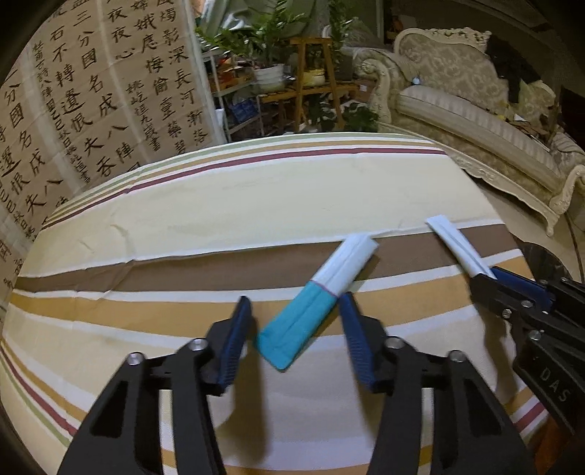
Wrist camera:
Along the viewing direction, how far away is the teal packet? -> Depth: 118 mm.
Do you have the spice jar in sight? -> no
Find any cloth. Give the pixel, then the depth in millimeters. -> <219, 197>, 193 mm
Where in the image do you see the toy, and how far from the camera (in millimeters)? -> I'd need a view that shows the toy, and this one doesn't.
